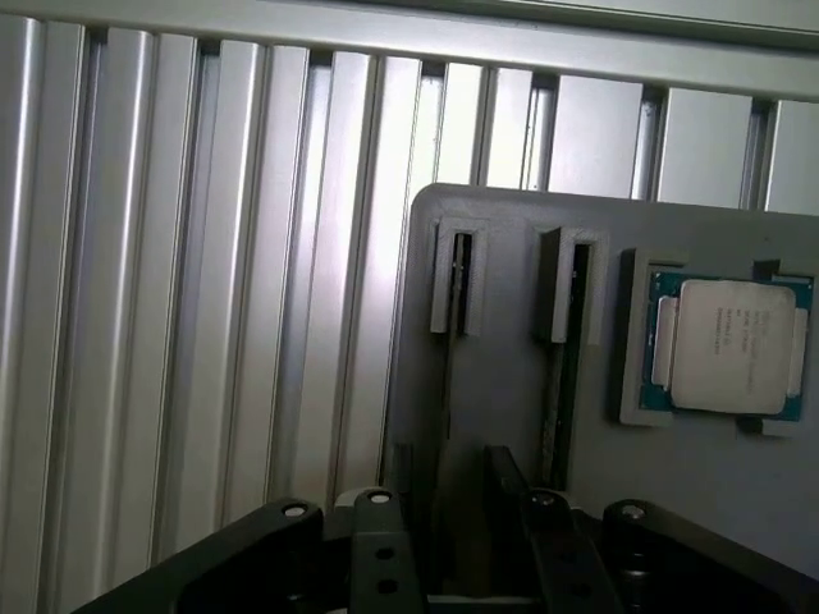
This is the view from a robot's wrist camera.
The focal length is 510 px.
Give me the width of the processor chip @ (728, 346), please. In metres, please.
Roughly 0.052m.
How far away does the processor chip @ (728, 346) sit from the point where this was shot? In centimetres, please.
Its depth is about 15.9cm.
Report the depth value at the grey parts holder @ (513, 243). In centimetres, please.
About 17.3cm from the camera.
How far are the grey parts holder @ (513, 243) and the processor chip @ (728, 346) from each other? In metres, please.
That's roughly 0.076m.
